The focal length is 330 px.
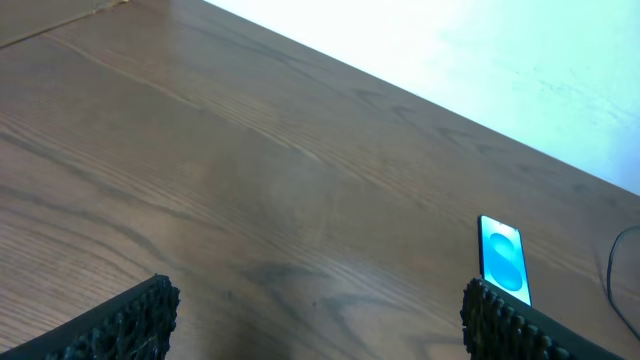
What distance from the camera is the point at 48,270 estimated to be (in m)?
0.315

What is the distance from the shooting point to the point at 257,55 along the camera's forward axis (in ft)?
2.222

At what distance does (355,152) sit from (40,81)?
484 mm

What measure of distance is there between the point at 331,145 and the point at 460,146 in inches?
11.81

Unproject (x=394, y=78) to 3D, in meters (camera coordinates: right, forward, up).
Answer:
(0.169, 0.764, 0.240)

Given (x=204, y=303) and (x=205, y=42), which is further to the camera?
(x=205, y=42)

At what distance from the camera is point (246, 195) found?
44.2 centimetres

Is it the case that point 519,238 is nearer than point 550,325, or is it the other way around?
point 550,325

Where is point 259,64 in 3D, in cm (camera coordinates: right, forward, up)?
(-12.8, 65.8, 23.5)

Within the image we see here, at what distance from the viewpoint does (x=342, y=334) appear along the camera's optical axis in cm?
36.0

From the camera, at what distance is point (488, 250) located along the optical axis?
50.0cm

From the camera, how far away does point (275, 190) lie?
1.514 feet

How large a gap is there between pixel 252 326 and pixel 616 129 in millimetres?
844

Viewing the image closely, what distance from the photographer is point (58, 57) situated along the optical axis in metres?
0.503

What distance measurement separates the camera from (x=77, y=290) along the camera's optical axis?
312 millimetres

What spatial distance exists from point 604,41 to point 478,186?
364mm

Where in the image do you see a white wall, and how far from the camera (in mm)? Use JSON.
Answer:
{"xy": [520, 60], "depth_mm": 667}

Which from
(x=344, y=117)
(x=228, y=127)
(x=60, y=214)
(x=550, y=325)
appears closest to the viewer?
(x=550, y=325)
